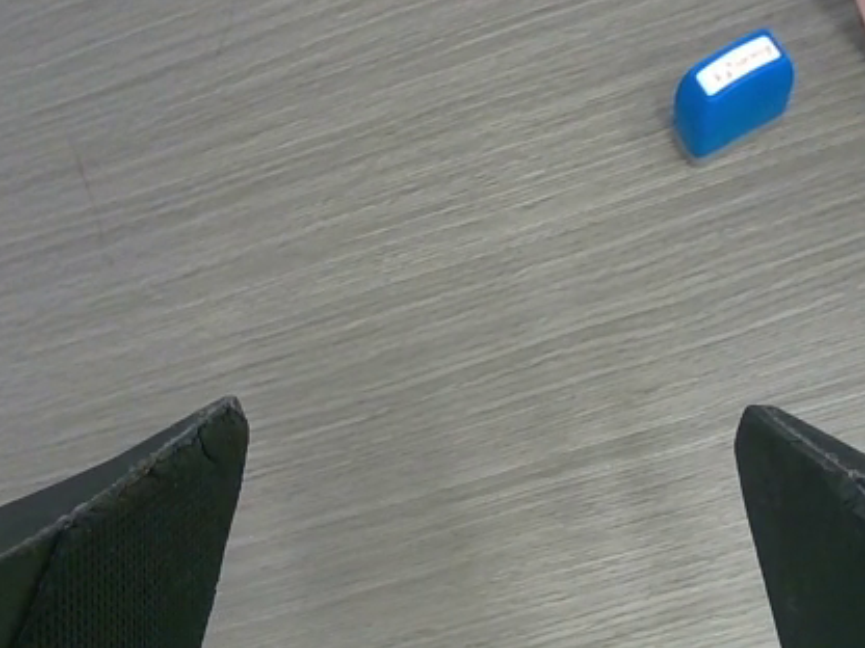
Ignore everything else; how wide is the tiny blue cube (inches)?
1.8 inches
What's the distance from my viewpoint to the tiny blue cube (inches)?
11.5 inches
